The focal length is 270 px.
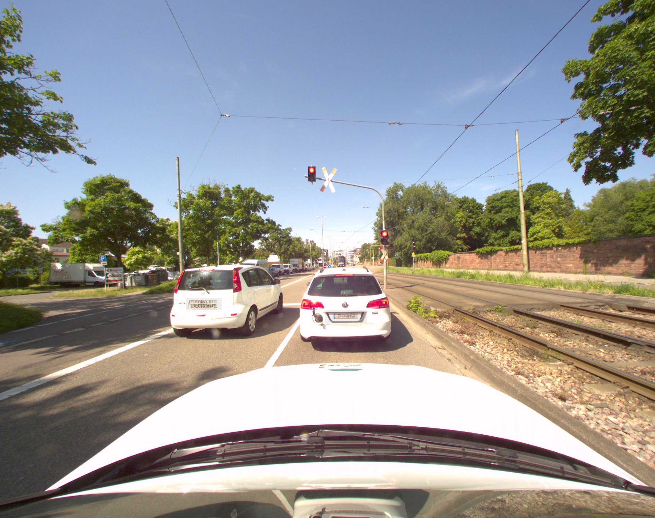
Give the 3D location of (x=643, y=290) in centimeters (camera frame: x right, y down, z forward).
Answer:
(986, 97, 792)

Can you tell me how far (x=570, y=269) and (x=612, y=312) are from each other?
13.5 metres

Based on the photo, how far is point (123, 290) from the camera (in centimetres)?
2250

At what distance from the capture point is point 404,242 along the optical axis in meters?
51.4

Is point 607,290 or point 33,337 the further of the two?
point 607,290

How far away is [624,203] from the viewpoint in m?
55.6

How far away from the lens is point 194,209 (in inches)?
924

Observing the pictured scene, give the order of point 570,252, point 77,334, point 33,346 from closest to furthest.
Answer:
1. point 33,346
2. point 77,334
3. point 570,252

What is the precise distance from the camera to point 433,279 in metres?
18.9

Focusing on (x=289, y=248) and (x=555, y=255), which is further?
(x=289, y=248)

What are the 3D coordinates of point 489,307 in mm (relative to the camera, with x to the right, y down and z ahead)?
(4836, 1414, 7707)

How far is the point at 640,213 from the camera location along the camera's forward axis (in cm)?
4797

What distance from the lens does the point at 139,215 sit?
22792 mm

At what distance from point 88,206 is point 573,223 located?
8707cm

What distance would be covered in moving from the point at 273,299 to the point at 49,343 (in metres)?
4.95

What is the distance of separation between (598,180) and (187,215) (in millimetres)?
27187

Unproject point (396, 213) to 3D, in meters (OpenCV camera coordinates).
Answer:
(14.42, -9.24, 54.44)

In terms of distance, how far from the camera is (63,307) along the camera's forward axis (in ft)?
45.7

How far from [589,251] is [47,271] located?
6335cm

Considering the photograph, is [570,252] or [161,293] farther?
[161,293]

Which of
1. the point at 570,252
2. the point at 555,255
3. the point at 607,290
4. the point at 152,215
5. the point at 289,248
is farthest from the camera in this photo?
the point at 289,248

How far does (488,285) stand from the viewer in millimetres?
12949

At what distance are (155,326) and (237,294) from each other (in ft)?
10.6
